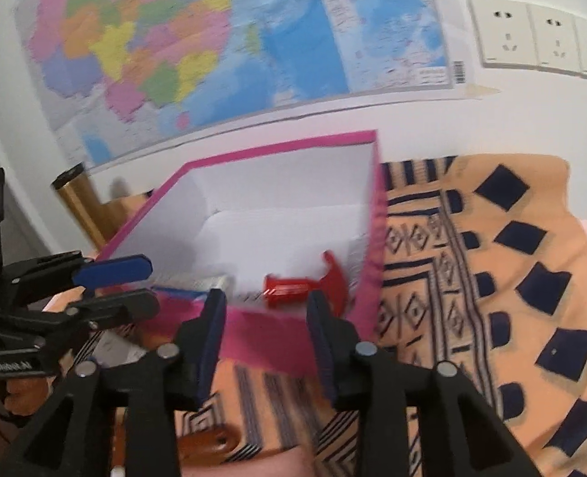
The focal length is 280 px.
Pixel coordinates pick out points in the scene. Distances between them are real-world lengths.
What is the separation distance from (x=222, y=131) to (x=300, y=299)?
0.936 feet

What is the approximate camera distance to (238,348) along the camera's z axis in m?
0.213

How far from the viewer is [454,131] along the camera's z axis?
295mm

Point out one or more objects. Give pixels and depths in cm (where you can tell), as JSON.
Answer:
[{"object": "ribbed barrel", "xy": [288, 292], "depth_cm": 27.5}, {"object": "patterned cloth", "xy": [503, 306]}]

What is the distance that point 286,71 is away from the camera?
314mm

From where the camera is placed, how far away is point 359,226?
338 mm

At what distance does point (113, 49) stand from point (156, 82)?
0.128 metres

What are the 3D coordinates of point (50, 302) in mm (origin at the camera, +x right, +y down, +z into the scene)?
(-493, 140, 403)

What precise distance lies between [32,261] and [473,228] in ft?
1.465

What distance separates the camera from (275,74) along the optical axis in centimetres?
32.1

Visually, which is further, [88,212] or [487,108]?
[88,212]

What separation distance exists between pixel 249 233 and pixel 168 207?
0.125 metres

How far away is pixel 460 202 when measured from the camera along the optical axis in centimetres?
31.2

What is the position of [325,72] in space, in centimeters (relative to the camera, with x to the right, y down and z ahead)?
(4.4, -20.4, 30.1)

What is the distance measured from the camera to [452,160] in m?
0.297

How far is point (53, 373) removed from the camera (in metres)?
0.080

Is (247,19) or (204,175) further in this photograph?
(204,175)

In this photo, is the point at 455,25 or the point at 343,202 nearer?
the point at 455,25
